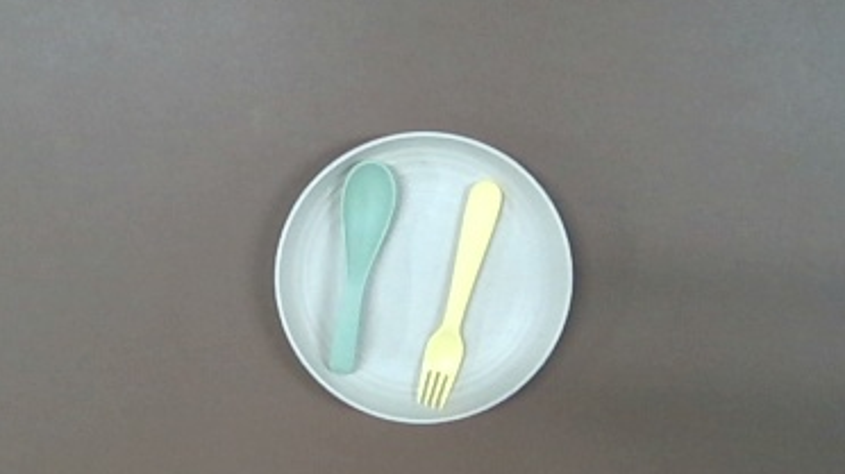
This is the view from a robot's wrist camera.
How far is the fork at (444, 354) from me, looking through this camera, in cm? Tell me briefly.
The fork at (444, 354) is at a depth of 61.5 centimeters.

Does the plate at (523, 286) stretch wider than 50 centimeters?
no

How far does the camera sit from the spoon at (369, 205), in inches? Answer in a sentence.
The estimated depth of the spoon at (369, 205) from the camera is 23.5 inches.

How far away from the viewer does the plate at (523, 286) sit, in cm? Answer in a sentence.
Seen from the camera, the plate at (523, 286) lies at a depth of 61.1 centimeters.

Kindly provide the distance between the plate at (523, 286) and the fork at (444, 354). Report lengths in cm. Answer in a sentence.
The segment joining the plate at (523, 286) and the fork at (444, 354) has a length of 7.3 centimeters.

